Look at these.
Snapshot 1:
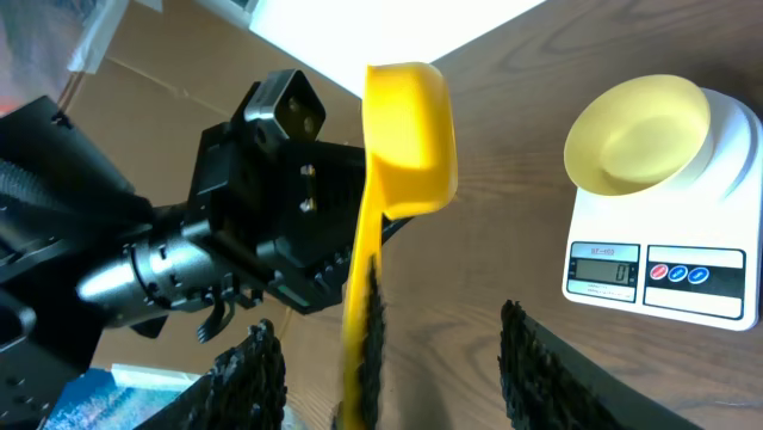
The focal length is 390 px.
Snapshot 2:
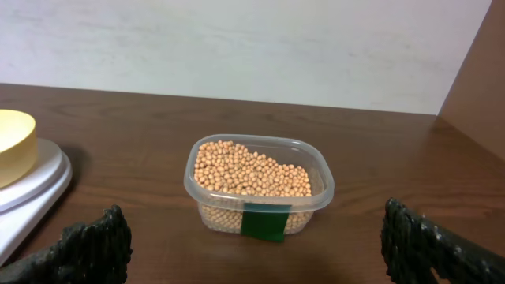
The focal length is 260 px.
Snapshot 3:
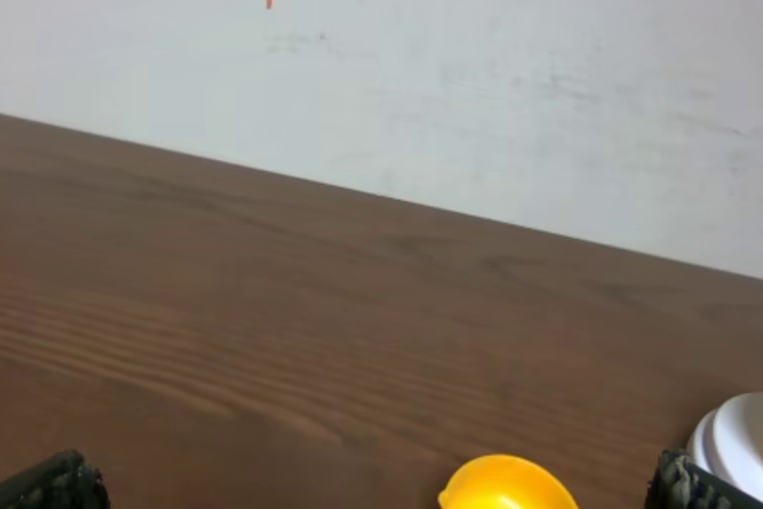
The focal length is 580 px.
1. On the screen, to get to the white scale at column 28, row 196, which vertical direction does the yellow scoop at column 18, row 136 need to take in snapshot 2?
down
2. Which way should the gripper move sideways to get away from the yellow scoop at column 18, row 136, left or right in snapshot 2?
right
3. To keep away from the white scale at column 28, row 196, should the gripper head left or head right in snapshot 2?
right
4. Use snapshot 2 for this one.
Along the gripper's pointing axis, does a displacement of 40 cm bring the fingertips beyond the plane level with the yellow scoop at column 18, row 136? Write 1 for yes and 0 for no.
1
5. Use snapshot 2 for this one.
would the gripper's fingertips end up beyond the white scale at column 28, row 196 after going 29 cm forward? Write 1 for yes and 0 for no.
1
